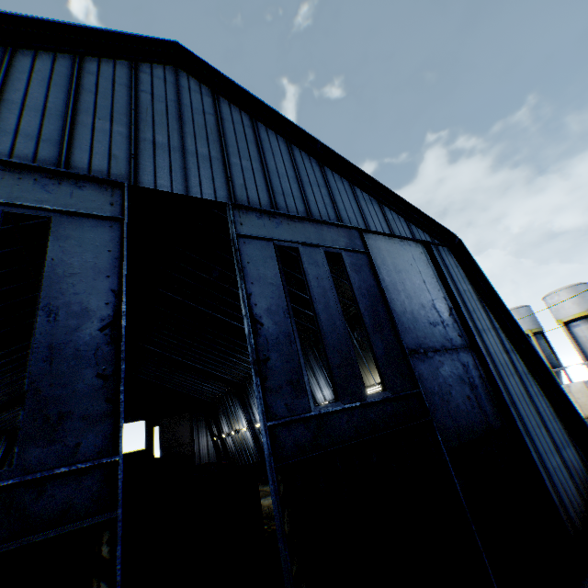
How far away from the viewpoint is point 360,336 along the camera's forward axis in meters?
18.8

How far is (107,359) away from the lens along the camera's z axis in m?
4.84

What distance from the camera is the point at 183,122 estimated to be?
28.1 feet

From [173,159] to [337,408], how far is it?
24.4 ft

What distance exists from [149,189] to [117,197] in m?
0.78

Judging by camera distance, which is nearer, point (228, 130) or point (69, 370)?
point (69, 370)

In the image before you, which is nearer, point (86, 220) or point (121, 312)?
point (121, 312)

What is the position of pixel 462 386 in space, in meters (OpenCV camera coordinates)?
(5.21, 2.85, 9.08)

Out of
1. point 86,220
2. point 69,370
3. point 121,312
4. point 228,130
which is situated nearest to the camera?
point 69,370

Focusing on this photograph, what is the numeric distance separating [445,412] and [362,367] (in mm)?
11026

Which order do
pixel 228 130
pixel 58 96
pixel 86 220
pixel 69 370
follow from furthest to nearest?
1. pixel 228 130
2. pixel 58 96
3. pixel 86 220
4. pixel 69 370

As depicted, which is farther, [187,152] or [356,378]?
[187,152]

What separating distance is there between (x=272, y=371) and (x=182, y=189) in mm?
5035

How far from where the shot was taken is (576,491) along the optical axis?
9375 mm

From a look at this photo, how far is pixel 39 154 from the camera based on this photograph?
19.9 ft

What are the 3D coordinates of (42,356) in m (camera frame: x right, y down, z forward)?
(-3.82, 0.94, 4.47)

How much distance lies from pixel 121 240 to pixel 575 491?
585 inches

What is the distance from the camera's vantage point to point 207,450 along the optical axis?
1821 inches

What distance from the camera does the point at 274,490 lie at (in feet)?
16.7

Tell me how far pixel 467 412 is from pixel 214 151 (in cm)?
1068

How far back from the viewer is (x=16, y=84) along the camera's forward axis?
21.5 ft

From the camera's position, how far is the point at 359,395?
22.6ft

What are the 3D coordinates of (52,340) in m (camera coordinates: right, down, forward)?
(-3.79, 0.73, 4.62)
